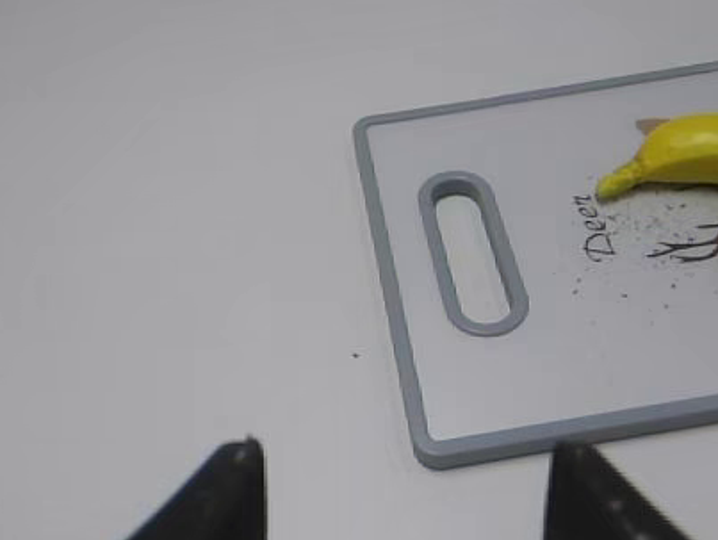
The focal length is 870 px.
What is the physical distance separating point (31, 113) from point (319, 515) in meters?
0.345

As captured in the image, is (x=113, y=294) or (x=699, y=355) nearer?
(x=699, y=355)

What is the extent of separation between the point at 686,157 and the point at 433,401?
7.26 inches

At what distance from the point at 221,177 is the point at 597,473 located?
1.378 feet

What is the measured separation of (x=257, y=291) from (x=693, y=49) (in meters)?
0.311

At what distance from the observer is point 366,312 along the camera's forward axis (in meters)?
0.433

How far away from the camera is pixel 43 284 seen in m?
0.469

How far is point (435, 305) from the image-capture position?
0.424 meters

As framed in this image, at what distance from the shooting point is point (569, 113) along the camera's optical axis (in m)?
0.504

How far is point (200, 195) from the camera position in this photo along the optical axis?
0.501 m

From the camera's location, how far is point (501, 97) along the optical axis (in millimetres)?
517

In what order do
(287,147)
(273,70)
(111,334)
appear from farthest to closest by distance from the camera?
(273,70), (287,147), (111,334)

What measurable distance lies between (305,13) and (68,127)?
17.8 cm

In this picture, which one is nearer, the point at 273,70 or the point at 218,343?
the point at 218,343

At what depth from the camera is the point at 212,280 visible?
458 mm

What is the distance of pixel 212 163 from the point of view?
51.8 cm

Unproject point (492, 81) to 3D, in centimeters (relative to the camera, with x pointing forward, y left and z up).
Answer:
(53.9, -8.3, 11.7)

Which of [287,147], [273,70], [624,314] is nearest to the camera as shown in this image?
[624,314]

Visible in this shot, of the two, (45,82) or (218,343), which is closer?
(218,343)

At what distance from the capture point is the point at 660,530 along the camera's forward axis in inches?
3.73

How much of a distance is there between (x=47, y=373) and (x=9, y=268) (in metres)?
0.080

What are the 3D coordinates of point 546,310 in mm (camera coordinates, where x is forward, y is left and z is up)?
(414, -89, -20)

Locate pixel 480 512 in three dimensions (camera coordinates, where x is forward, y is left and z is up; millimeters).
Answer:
(359, -50, -100)
